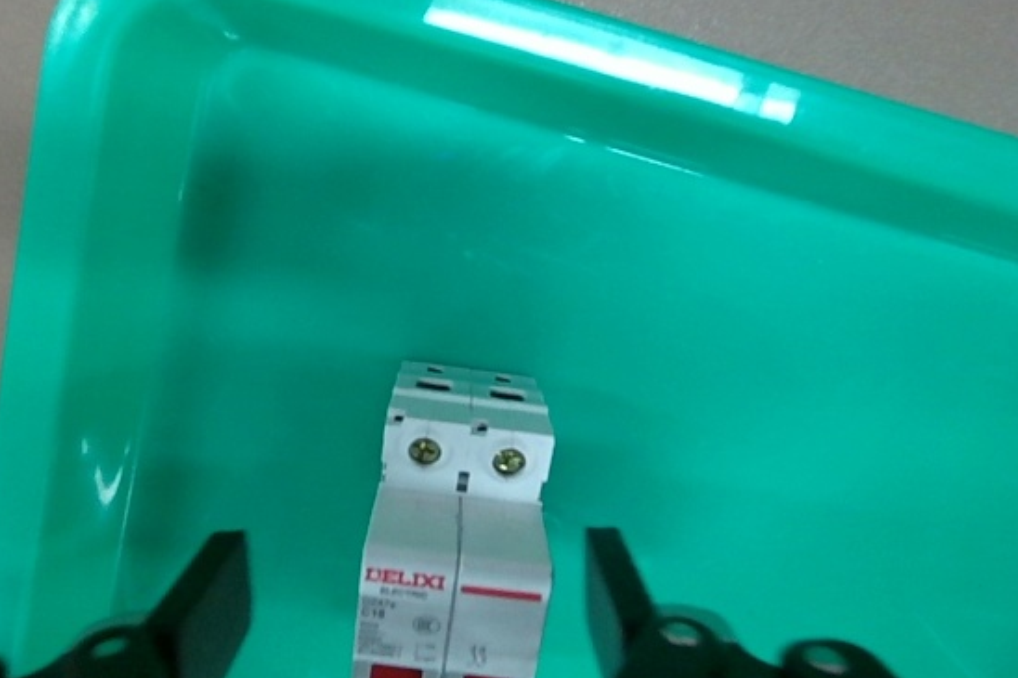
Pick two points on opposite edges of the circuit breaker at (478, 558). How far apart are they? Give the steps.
Actual size: about 3.5 cm
Opposite edges: (364, 547), (551, 566)
Size in the image = sqrt((551 - 364)^2 + (566 - 547)^2) = 188 px
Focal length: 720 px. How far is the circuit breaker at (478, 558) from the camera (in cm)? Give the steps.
Depth = focal length * actual size / size in the image = 720 * 3.5 / 188 = 13.4 cm
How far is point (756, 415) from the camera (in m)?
0.191
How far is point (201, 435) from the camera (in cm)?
19.3
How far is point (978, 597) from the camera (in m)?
0.205
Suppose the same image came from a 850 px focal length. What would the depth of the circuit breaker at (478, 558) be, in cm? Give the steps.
Depth = focal length * actual size / size in the image = 850 * 3.5 / 188 = 15.8 cm
